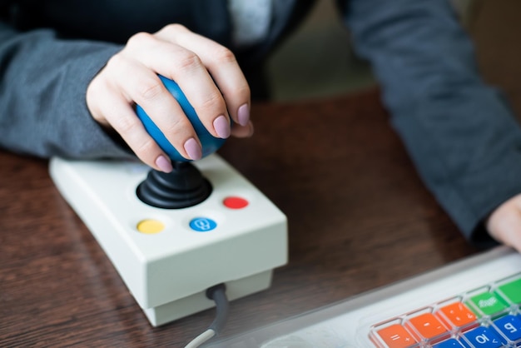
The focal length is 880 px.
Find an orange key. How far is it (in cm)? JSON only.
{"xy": [428, 325], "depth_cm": 55.9}
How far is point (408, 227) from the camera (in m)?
0.703
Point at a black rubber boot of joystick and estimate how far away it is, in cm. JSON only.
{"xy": [175, 187], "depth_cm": 61.2}
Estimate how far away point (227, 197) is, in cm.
62.3
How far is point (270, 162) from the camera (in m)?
0.775
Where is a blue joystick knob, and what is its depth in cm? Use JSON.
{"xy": [193, 118], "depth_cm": 57.6}
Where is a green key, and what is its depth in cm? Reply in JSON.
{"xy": [488, 303], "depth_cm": 57.9}
